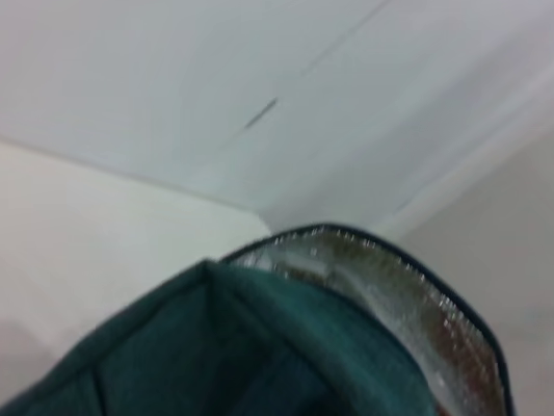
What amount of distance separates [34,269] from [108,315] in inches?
2.27

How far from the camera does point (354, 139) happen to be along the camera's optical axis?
81.4 cm

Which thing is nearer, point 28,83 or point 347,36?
point 28,83

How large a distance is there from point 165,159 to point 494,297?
987 mm

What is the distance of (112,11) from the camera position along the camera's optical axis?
39.8 centimetres

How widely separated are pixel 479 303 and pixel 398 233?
0.22m

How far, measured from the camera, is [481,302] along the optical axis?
4.514 feet

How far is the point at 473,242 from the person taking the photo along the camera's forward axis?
4.564 feet

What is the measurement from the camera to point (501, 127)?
1.14m

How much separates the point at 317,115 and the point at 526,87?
484mm

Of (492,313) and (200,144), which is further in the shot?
(492,313)

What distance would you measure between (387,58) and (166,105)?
0.856 ft

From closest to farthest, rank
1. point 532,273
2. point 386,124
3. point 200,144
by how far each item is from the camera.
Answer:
point 200,144 → point 386,124 → point 532,273

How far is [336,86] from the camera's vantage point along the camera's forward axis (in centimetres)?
65.8

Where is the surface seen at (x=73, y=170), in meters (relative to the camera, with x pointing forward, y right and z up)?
(0.508, -0.164, 0.031)

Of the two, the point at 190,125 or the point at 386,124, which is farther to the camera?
the point at 386,124

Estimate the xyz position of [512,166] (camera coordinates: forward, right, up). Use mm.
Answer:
(1380, 502, 87)

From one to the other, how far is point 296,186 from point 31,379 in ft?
1.83

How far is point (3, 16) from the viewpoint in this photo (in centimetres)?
35.5

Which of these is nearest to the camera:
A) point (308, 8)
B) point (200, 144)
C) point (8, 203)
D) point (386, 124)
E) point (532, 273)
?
point (8, 203)

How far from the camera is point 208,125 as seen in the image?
583 mm

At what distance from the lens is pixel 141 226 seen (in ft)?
1.79

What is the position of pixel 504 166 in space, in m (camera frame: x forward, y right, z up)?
(1.384, 0.486, 0.088)
